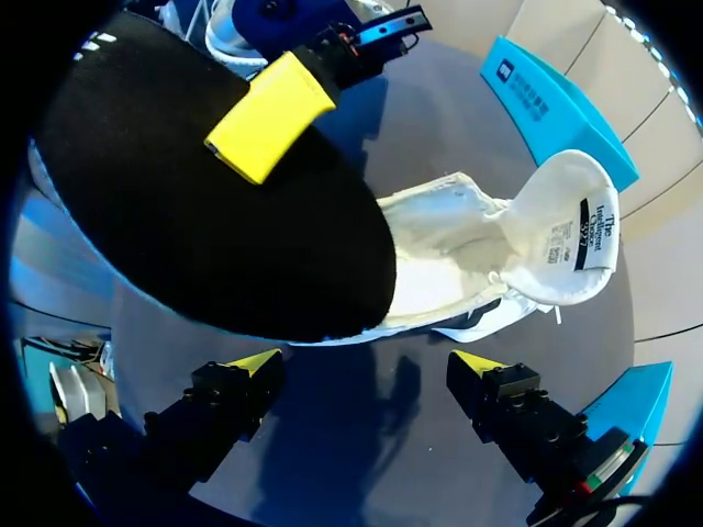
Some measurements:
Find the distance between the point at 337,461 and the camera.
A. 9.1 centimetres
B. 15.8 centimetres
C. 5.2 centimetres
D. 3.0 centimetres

B

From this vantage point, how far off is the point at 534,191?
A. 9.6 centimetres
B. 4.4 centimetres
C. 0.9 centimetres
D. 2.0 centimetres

A

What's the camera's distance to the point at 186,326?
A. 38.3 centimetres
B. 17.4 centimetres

B

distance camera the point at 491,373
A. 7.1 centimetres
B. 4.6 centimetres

A

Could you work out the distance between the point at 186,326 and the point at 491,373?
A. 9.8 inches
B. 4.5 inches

A

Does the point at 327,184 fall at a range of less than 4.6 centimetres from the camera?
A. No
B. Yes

A

